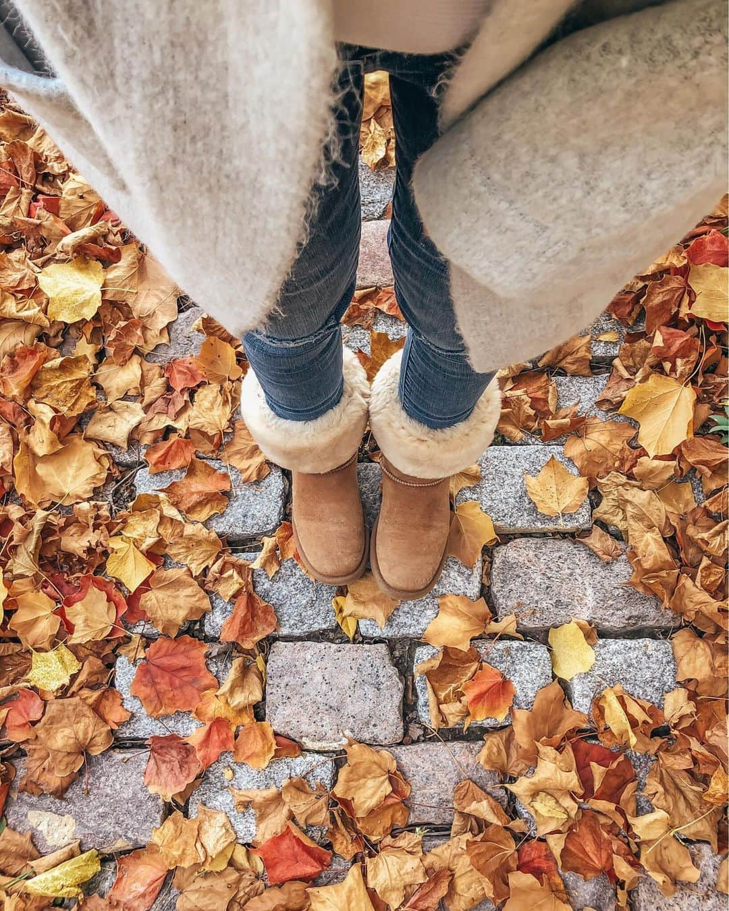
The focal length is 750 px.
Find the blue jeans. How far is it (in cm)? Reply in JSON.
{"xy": [333, 267], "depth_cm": 61.0}
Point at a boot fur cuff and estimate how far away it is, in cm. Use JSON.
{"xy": [424, 439], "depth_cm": 81.2}
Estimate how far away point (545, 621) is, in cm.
97.5
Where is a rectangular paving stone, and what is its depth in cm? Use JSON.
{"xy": [570, 587], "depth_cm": 98.9}
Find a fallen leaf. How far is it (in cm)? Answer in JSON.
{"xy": [172, 676], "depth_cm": 95.1}
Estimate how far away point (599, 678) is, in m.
0.943
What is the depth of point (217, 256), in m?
0.466
